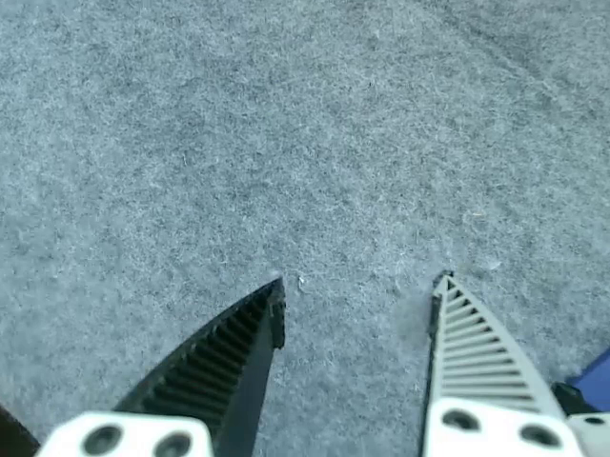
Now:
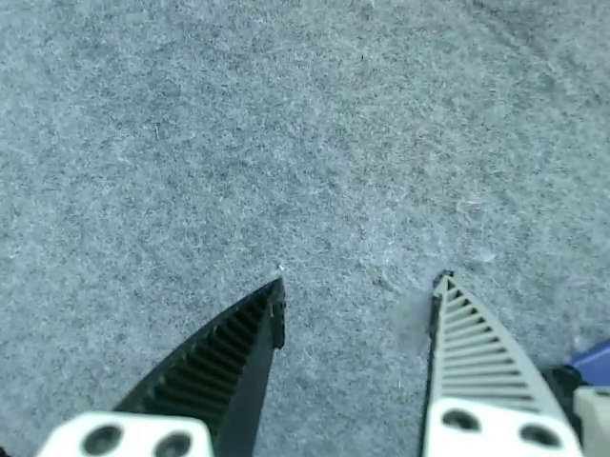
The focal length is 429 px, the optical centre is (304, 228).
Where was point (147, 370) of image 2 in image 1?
hidden
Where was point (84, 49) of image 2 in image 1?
[117, 86]
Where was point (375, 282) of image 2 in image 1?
[388, 291]
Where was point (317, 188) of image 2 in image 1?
[332, 206]
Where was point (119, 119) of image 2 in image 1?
[150, 148]
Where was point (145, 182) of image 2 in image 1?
[174, 204]
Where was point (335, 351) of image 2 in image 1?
[354, 357]
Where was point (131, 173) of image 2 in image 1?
[161, 197]
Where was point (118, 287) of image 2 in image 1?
[152, 301]
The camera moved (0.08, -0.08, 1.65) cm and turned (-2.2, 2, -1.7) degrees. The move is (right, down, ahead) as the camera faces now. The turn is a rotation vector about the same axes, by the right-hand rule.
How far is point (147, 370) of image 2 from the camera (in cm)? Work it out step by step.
Match in image 1: hidden, so can't triangulate
Depth by eye ~ 19.8 cm
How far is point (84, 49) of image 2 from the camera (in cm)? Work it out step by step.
Match in image 1: (117, 86)
Lens distortion: small
With the camera's turn undone = (117, 86) rotated by (2.2, -2, 1.7) degrees = (101, 59)
Disparity in x = 101 - 84 = 17 px
Pixels from centre = 101 - 304 = -203 px
Depth = (focal length * move right - pixels from centre * move ahead) / disparity = (429 * 0.08 - (-203) * 1.65) / 17 = (34.32 - (-334.95)) / 17 = 369.27 / 17 = 21.7 cm
